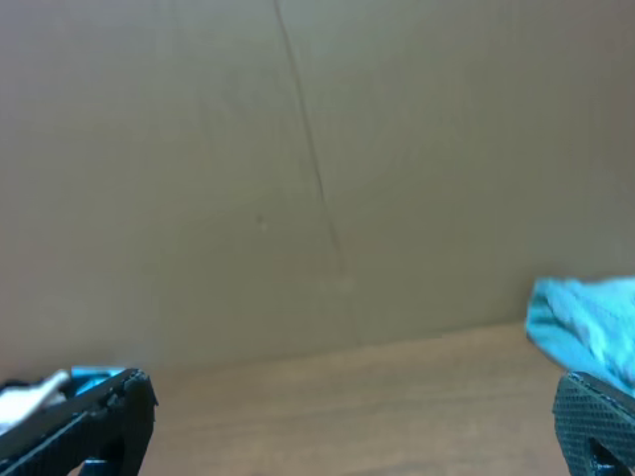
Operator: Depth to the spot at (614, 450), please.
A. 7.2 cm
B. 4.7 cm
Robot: A.
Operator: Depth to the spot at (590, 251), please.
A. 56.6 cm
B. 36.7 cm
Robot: A.
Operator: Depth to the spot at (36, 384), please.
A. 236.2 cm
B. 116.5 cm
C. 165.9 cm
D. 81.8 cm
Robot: D.
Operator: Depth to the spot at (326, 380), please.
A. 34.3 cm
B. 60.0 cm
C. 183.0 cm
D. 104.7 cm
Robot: B.
